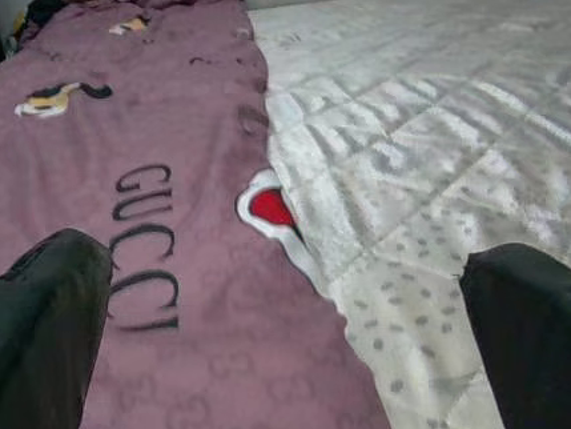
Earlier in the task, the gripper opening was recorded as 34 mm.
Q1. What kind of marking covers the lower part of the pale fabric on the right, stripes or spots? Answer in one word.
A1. Spots

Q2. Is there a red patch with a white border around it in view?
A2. Yes, there is a red patch with a white border near the edge of the cloth.

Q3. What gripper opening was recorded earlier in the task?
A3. The recorded gripper opening was 34 mm.

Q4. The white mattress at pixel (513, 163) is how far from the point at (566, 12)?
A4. 67.0cm.

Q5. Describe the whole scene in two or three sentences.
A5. A purple cloth with dark lettering and cartoon-like prints lies on the left, next to a shiny, pale quilted surface on the right. Two dark gripper fingers reach in from the lower left and lower right. Nothing is being held between them.

